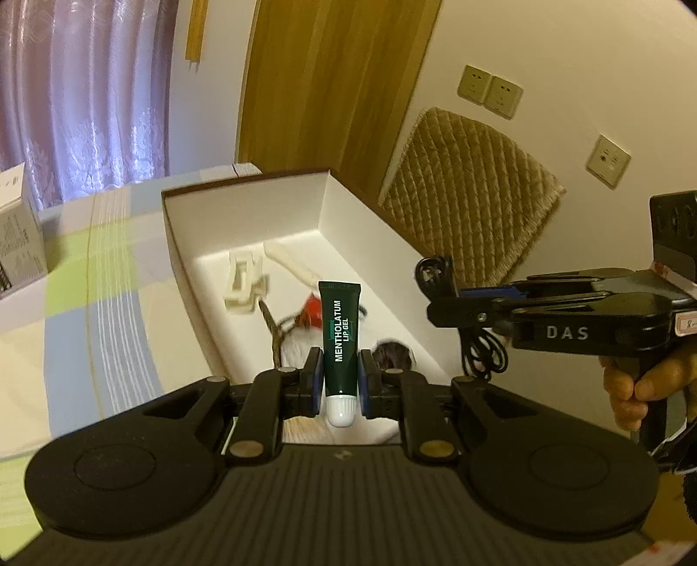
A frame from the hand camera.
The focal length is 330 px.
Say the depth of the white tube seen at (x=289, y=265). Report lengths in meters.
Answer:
Somewhere near 0.445 meters.
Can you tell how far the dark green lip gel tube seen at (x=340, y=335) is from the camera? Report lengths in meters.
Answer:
Approximately 0.163 meters.
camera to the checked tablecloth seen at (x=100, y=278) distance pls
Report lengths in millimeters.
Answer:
The checked tablecloth seen at (x=100, y=278) sits about 356 millimeters away.
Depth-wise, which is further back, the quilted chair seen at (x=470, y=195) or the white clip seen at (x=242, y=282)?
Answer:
It would be the quilted chair.
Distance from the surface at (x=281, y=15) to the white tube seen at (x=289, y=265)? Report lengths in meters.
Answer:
My estimate is 0.487 meters.
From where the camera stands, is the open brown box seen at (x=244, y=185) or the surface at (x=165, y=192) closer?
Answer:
It looks like the surface at (x=165, y=192) is nearer.
